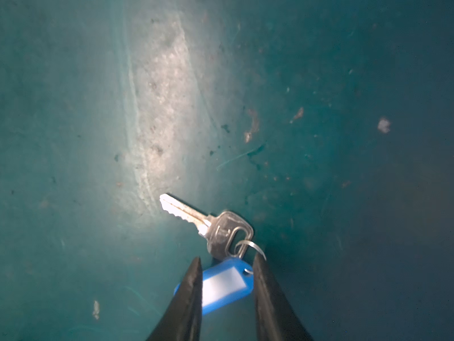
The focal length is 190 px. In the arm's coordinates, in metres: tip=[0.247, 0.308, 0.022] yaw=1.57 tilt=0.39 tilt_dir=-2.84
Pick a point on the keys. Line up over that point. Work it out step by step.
Keys: at (222, 233)
Where the gripper would land: (224, 252)
Gap right in the picture ~ -0.002 m
Gap up in the picture ~ 0.010 m
Picture right, in the arm's axes = (cos(yaw), sin(yaw)) = (cos(1.57), sin(1.57)) = (0.001, 1.000)
Picture up, in the arm's axes = (-sin(yaw), cos(yaw)) = (-1.000, 0.001)
Move = gap right * picture right + gap up * picture up = -0.002 * (0.001, 1.000) + 0.010 * (-1.000, 0.001) = (-0.010, -0.002) m
Target = tip + move = (0.247, 0.308) + (-0.010, -0.002) = (0.237, 0.306) m
Length of the move = sqrt((-0.010)**2 + (-0.002)**2) = 0.010 m
Lined up before the move (within 0.02 m)? 0.010 < 0.02, so yes
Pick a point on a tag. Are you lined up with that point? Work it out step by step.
Tag: at (224, 287)
Where the gripper would land: (224, 252)
Gap right in the picture ~ 0.001 m
Gap up in the picture ~ -0.015 m
Picture right, in the arm's axes = (cos(yaw), sin(yaw)) = (cos(1.57), sin(1.57)) = (0.001, 1.000)
Picture up, in the arm's axes = (-sin(yaw), cos(yaw)) = (-1.000, 0.001)
Move = gap right * picture right + gap up * picture up = 0.001 * (0.001, 1.000) + (-0.015) * (-1.000, 0.001) = (0.015, 0.001) m
Target = tip + move = (0.247, 0.308) + (0.015, 0.001) = (0.262, 0.309) m
Length of the move = sqrt(0.015**2 + 0.001**2) = 0.015 m
Lined up (within 0.02 m)? 0.015 < 0.02, so yes
